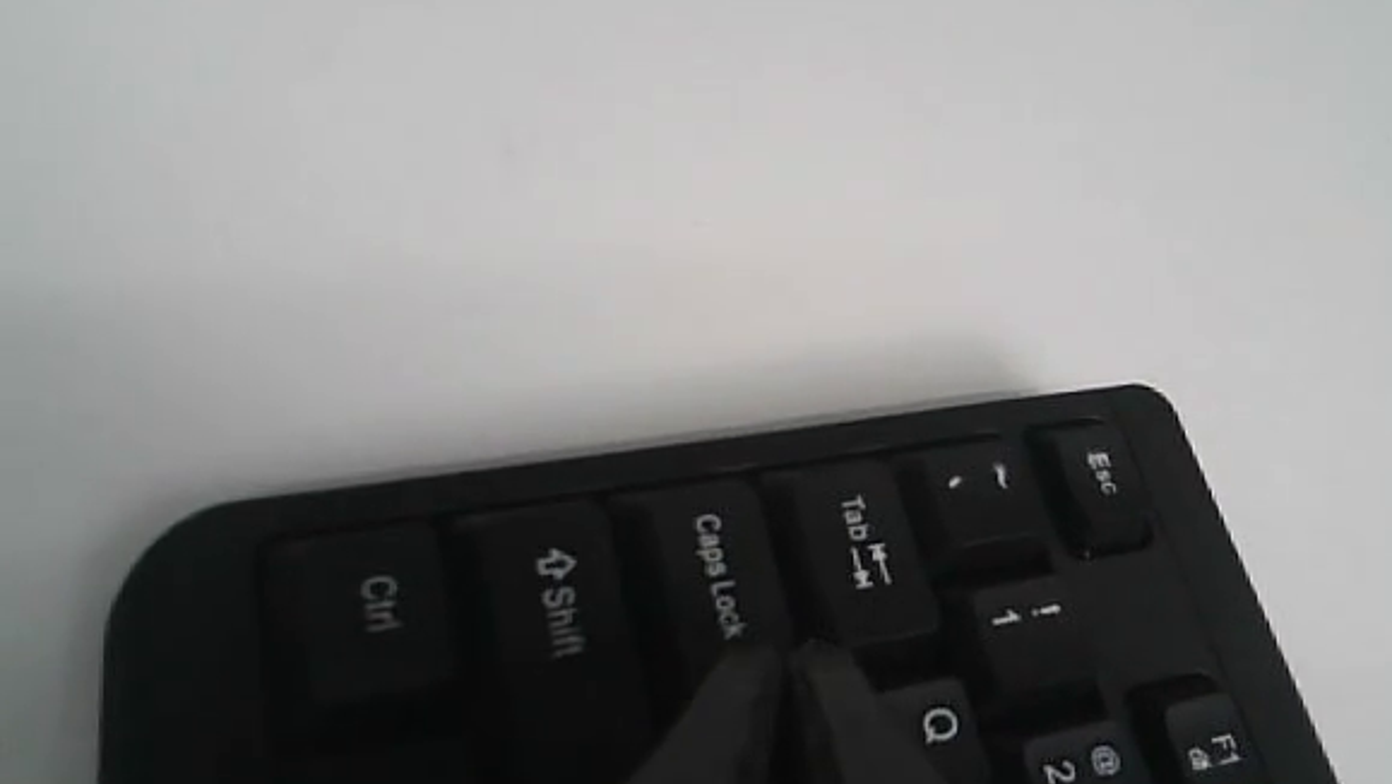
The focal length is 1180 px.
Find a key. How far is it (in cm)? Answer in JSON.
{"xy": [354, 602], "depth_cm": 12.6}
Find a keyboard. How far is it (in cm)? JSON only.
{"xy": [376, 693], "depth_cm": 12.3}
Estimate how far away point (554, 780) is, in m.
0.12
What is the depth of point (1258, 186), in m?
0.23
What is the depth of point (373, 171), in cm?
16.7
